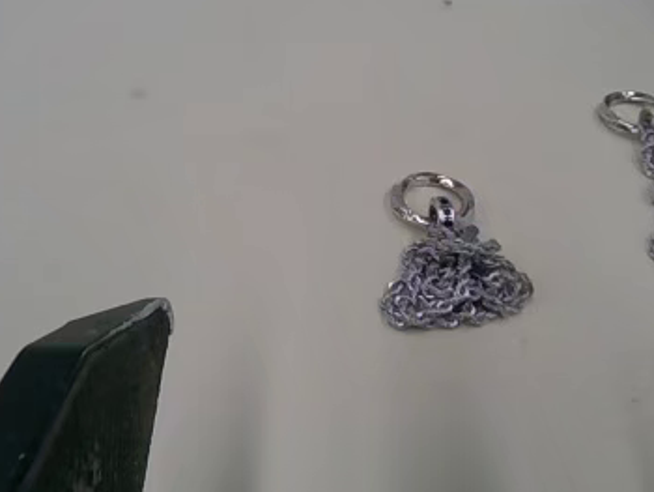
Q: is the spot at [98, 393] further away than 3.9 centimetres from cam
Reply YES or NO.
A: YES
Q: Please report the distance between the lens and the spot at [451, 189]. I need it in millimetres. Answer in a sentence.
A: The camera sees the spot at [451, 189] at a depth of 203 millimetres.
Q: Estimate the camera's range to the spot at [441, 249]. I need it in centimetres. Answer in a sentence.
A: From where the picture was taken, the spot at [441, 249] is about 18.4 centimetres away.
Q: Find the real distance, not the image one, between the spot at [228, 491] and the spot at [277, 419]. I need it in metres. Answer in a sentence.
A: The direct distance between the spot at [228, 491] and the spot at [277, 419] works out to 0.018 metres.
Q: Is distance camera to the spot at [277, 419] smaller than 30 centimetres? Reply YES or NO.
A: YES
